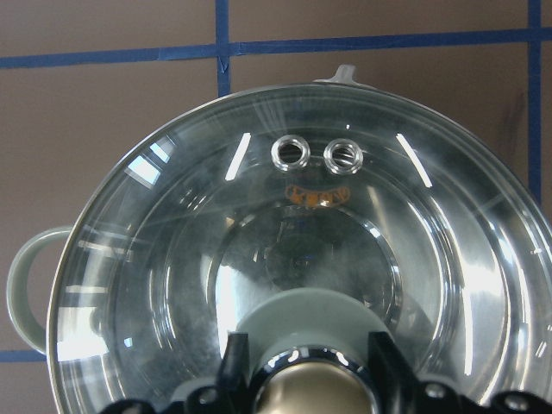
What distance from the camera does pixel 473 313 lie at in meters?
0.220

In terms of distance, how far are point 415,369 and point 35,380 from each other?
30.2 centimetres

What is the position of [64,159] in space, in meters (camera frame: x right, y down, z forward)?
(-0.173, -0.036, 0.318)

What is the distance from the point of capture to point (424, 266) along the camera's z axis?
0.784 feet

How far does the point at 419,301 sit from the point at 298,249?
0.080m

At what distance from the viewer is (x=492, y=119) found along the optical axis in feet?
1.012

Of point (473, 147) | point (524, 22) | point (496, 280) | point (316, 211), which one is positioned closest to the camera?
point (473, 147)

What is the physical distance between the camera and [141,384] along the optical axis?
21.6cm

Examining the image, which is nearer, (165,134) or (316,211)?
(165,134)

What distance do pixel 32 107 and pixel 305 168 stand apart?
0.236 meters

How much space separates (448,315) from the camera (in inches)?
9.19

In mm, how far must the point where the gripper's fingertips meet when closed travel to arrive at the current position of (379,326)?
32

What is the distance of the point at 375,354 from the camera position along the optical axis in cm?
14.1

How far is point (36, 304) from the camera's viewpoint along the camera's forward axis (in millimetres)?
324

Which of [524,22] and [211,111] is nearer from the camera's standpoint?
[211,111]

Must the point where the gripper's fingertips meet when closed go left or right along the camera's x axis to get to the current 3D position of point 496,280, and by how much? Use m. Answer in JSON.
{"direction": "right", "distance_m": 0.101}

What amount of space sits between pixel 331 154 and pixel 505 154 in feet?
0.564

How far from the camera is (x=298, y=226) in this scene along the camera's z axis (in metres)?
0.245

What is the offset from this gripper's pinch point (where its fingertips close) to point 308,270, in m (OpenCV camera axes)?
(0.006, -0.019, 0.089)

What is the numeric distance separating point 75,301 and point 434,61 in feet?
0.957

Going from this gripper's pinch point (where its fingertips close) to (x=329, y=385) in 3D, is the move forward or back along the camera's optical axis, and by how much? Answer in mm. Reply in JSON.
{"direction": "back", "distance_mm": 34}

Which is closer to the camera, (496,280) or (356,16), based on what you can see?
(496,280)

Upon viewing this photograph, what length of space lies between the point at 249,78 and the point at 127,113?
100 mm

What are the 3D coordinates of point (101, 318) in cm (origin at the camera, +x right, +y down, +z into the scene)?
(-9.2, 5.9, 20.4)

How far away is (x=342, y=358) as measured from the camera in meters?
0.132

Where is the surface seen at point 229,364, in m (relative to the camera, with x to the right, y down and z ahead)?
(-0.017, 0.052, 0.129)

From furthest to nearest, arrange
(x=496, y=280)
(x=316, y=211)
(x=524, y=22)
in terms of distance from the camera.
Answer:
1. (x=524, y=22)
2. (x=316, y=211)
3. (x=496, y=280)
